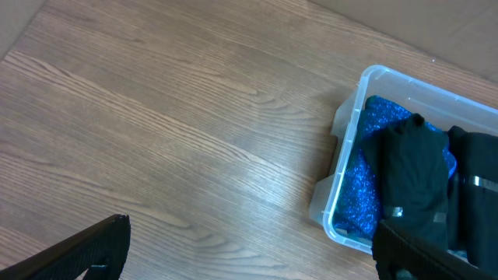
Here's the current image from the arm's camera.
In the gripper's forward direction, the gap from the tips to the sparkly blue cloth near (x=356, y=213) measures 20.5cm.
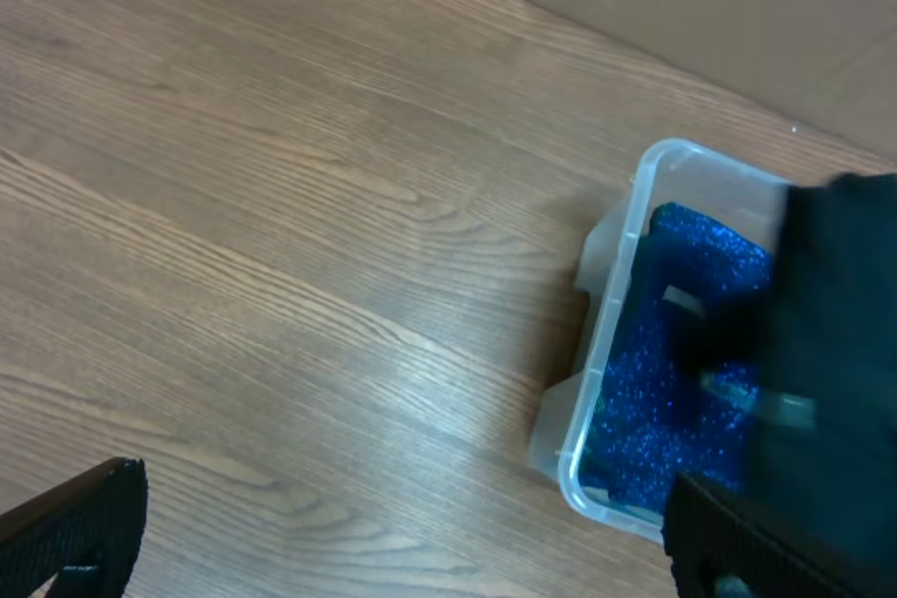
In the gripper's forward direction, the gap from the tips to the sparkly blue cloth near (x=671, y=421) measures 22.1cm.
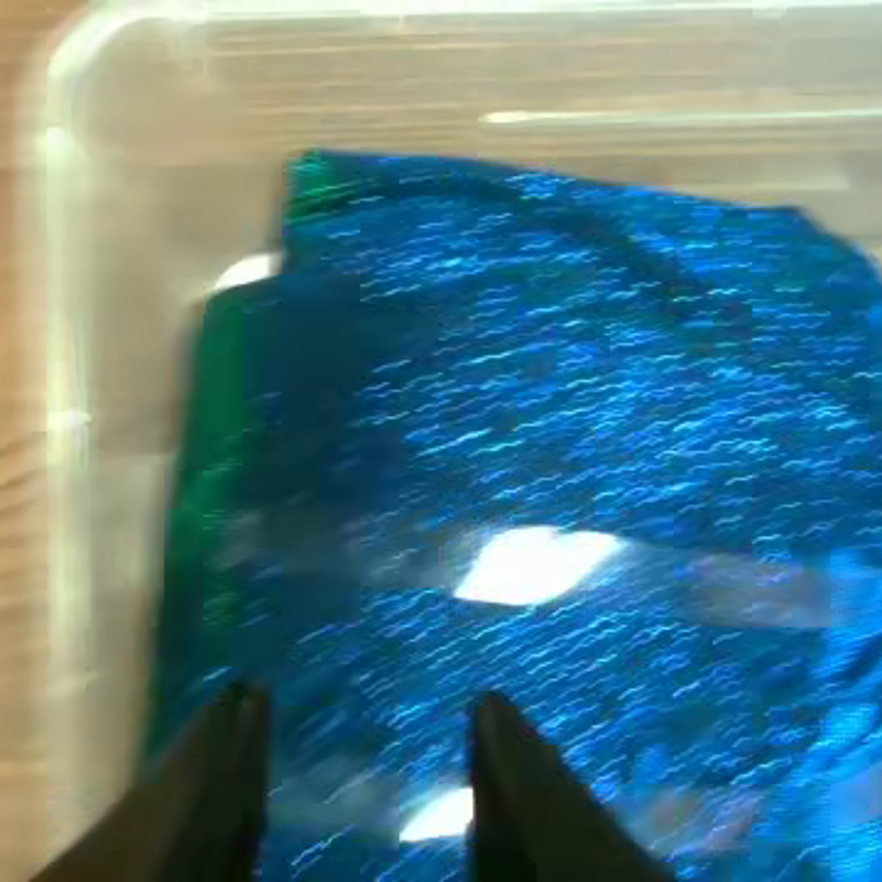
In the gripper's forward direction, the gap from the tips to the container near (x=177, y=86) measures 25.9cm.
